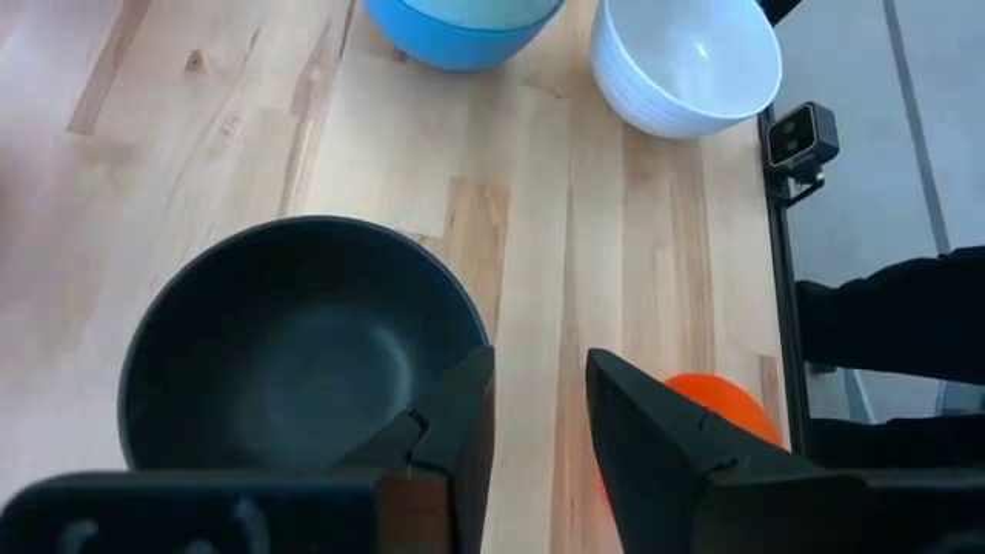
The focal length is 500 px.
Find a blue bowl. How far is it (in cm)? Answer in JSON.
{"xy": [450, 46], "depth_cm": 31.0}
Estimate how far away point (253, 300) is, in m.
0.240
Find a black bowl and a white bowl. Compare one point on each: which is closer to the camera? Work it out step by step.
Black bowl: pixel (313, 322), depth ≈ 26.2 cm
White bowl: pixel (685, 53), depth ≈ 41.9 cm
Compare the depths: 26.2 < 41.9
Answer: black bowl
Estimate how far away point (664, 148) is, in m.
0.410
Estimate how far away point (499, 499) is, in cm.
29.0
